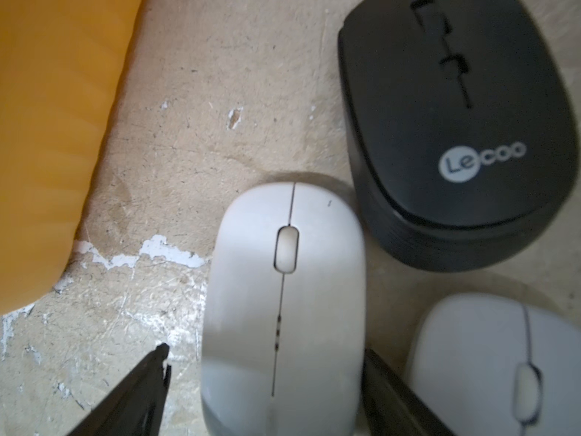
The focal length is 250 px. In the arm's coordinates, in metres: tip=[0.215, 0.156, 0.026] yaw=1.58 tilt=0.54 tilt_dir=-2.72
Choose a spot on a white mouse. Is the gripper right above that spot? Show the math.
White mouse: pixel (283, 288)
Going straight down, the gripper lands at: (259, 364)
Gap right in the picture ≈ 0.010 m
Gap up in the picture ≈ 0.030 m
Picture right, in the arm's axes = (cos(yaw), sin(yaw)) = (cos(1.58), sin(1.58)) = (-0.009, 1.000)
Picture up, in the arm's axes = (-sin(yaw), cos(yaw)) = (-1.000, -0.009)
Move = gap right · picture right + gap up · picture up = 0.010 · (-0.009, 1.000) + 0.030 · (-1.000, -0.009) = (-0.030, 0.010) m
Target = tip + move = (0.215, 0.156) + (-0.030, 0.010) = (0.185, 0.166) m
Length of the move = √((-0.030)² + 0.010²) = 0.032 m
Lined up (within 0.02 m)? 0.032 ≥ 0.02, so no
